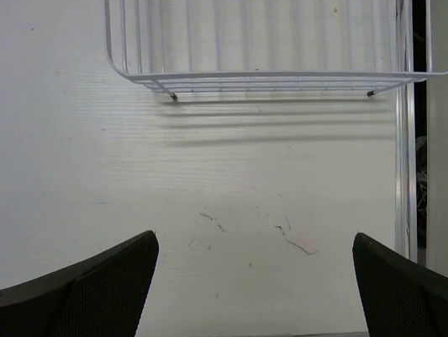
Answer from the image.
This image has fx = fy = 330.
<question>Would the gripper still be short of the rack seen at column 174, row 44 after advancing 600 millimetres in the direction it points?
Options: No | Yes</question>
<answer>No</answer>
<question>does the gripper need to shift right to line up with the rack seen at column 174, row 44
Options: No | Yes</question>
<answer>No</answer>
